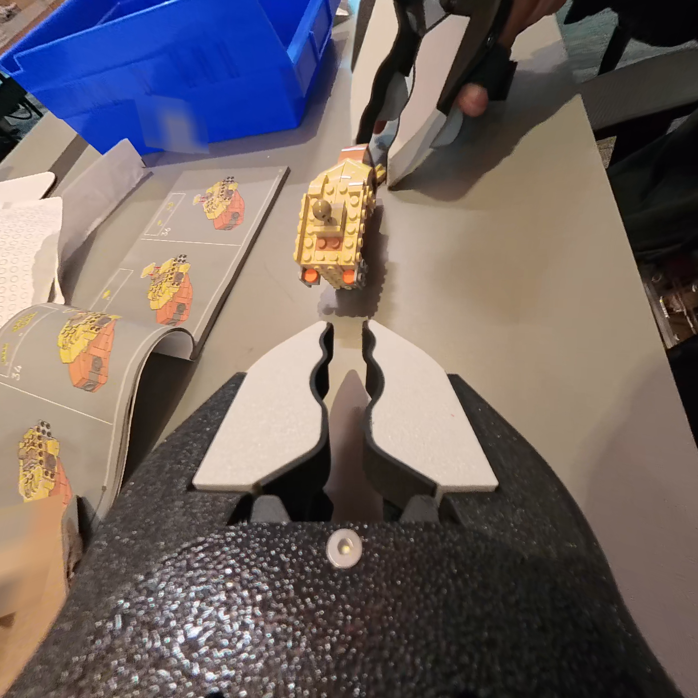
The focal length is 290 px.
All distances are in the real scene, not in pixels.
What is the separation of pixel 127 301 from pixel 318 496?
0.718 ft

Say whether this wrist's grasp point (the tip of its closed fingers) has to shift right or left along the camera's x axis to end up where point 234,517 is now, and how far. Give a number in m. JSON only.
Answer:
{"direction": "left", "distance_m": 0.022}

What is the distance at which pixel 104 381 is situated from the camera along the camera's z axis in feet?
0.558

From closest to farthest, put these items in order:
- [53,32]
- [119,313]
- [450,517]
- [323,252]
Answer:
[450,517], [323,252], [119,313], [53,32]

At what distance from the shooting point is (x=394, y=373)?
9.4 centimetres

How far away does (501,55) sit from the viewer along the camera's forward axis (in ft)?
0.618

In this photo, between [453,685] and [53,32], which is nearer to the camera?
[453,685]

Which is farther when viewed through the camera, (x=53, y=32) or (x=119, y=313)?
(x=53, y=32)

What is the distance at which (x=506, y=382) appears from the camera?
0.493 feet

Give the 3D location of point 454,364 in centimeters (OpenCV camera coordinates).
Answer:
(5.8, 0.9, 16.0)

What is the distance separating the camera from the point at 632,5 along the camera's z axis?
21.6cm

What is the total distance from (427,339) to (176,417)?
0.537 ft

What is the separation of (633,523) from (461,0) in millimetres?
268

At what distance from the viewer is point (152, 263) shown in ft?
0.832

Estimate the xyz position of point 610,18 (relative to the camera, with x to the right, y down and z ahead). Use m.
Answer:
(1.369, -1.729, 1.531)

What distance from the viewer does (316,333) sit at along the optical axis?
0.115 meters

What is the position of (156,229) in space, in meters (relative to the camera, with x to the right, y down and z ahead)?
(-0.180, -0.112, 0.274)

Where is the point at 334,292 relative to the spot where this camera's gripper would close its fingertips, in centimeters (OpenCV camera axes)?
(-0.9, -2.8, 5.7)

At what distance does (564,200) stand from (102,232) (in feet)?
1.339

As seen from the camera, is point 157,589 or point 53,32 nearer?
point 157,589

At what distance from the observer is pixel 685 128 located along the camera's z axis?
20.2 centimetres

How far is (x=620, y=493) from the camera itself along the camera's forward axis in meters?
0.121

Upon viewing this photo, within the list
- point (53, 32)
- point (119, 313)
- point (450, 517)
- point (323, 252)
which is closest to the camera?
point (450, 517)

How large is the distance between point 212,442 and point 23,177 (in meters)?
0.585

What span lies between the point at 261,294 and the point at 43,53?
30.7 cm

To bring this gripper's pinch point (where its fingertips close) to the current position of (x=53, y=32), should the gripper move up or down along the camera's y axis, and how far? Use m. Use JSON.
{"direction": "up", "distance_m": 0.329}

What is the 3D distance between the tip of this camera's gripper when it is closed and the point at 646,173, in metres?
0.255
